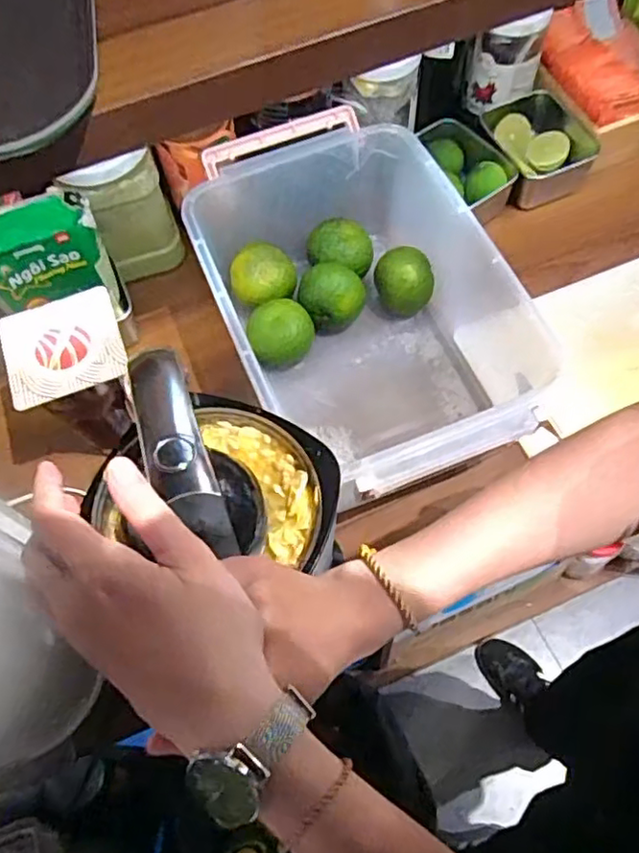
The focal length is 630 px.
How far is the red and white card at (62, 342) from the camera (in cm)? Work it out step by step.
Opposite edges: (5, 367), (120, 329)
True size ≈ 10.6 cm
Apparent size = √((120 − 5)² + (367 − 329)²) = 121 px
Distance = focal length × true size ÷ apparent size = 630 × 10.6 ÷ 121 = 55.2 cm
